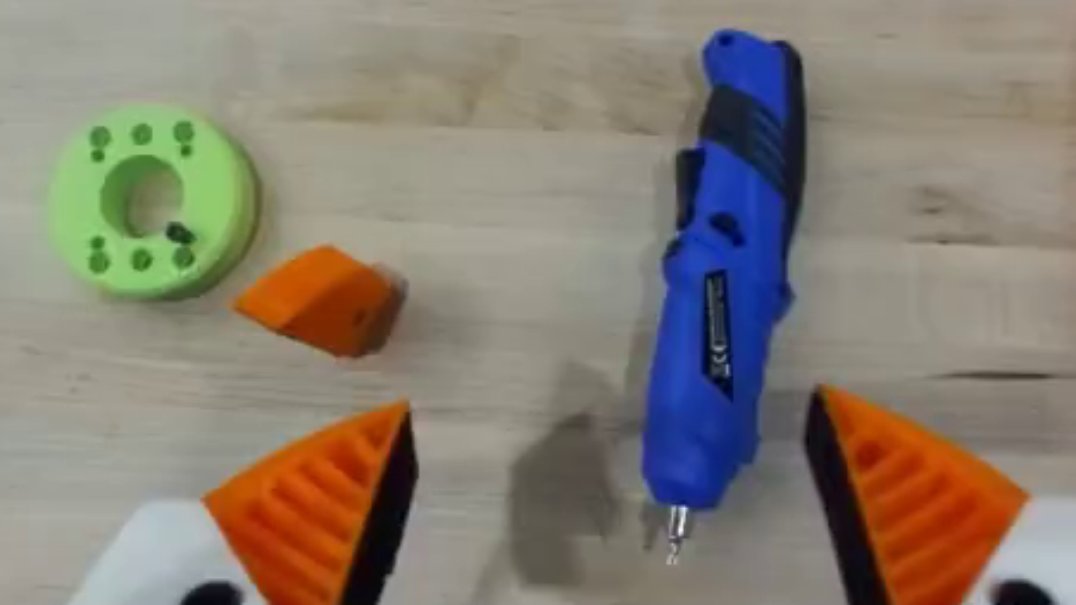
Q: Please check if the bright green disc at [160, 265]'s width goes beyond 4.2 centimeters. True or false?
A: true
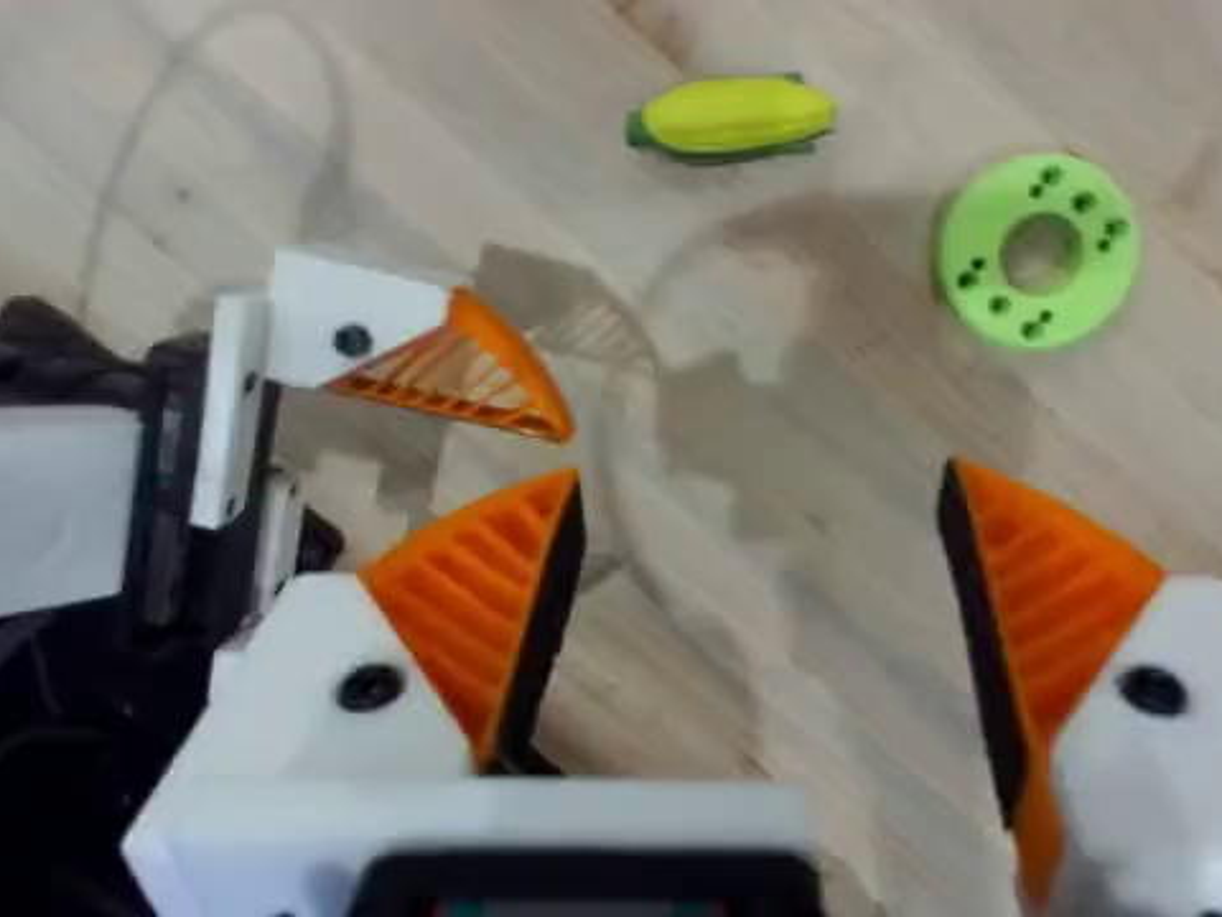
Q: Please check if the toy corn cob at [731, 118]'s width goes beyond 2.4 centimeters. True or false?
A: true
